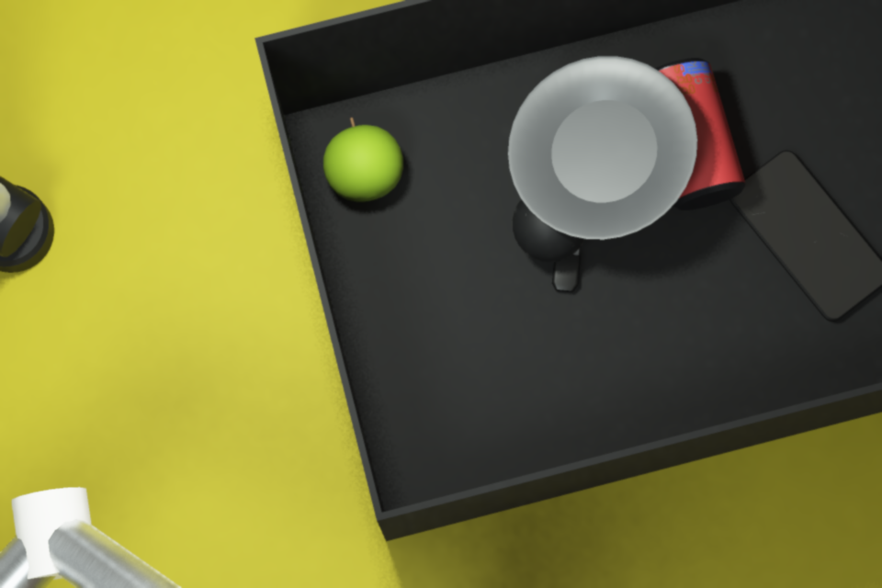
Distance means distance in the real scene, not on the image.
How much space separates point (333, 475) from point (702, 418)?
32.8 cm

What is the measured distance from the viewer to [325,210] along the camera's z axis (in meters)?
1.893

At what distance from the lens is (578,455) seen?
6.069 feet

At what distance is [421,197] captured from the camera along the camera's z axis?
189.4cm

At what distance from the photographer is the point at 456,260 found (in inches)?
74.14

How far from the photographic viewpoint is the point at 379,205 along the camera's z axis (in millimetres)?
1893

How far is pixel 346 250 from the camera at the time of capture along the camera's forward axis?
188.6cm

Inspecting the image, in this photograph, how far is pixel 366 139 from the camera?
1.835 metres

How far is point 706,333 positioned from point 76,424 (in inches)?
22.13

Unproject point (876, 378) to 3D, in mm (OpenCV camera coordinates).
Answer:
(384, 75, 1861)

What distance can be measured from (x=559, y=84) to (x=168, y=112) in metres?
0.359

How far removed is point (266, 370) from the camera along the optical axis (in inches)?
73.57

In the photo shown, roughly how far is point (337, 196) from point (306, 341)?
0.440 feet

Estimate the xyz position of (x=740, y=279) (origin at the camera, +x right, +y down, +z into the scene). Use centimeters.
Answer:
(26.6, -1.3, 187.8)
